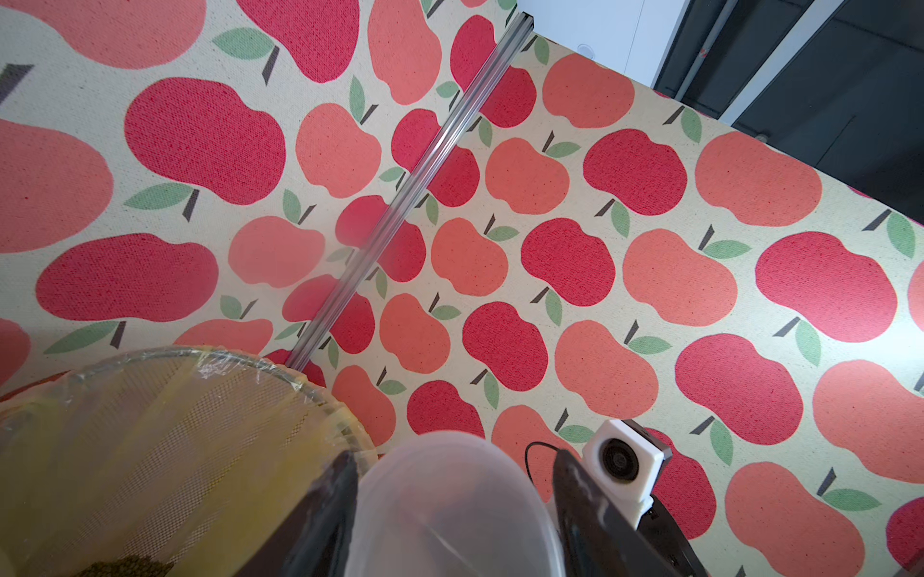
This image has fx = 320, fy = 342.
Would the gripper still be short of the yellow bag at x=200, y=357 after advancing 40 centimetres in the direction it points? Reply YES or NO.
Answer:
NO
For alignment with the yellow bag at x=200, y=357, what lateral step should the arm take? Round it. Don't use digits.
Answer:
Left: twenty-three centimetres
